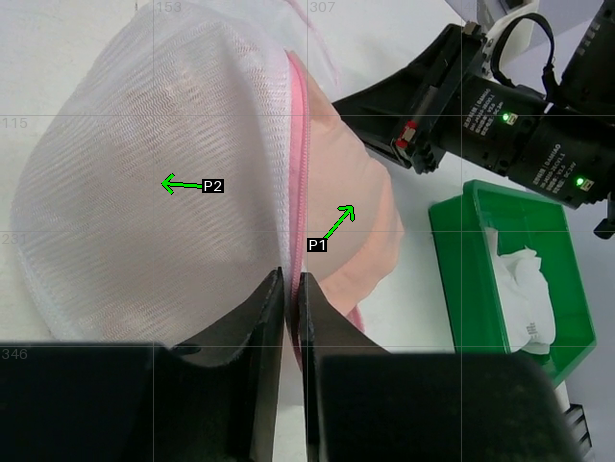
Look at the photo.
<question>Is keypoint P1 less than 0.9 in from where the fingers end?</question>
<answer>No</answer>
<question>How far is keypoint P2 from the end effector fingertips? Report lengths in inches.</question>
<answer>Roughly 2.4 in</answer>
